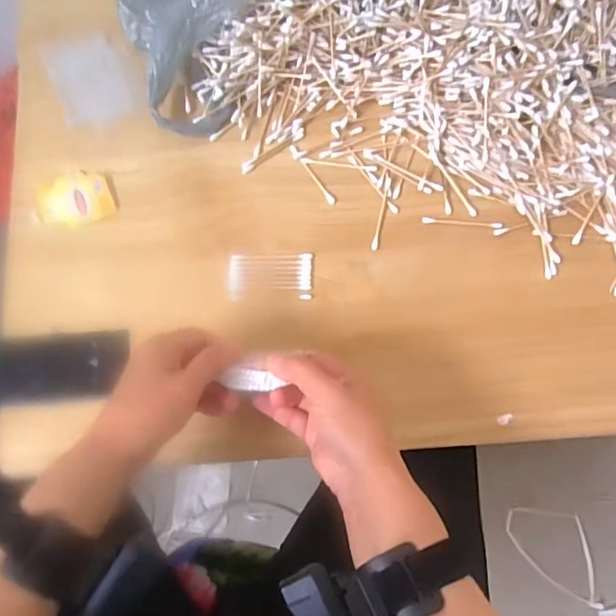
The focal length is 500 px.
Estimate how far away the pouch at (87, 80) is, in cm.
49.3
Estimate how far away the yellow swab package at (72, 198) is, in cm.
46.7
